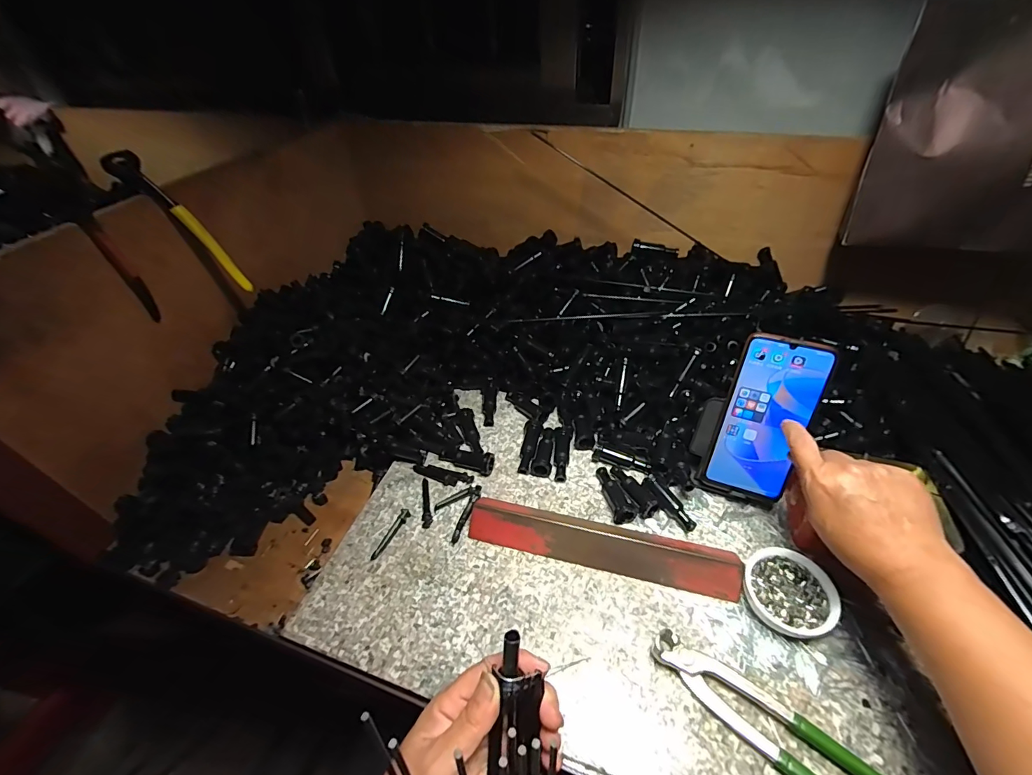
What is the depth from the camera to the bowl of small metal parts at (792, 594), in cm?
38.5
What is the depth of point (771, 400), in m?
0.42
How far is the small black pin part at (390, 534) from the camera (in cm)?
45.1
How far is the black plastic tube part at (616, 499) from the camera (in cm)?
47.0
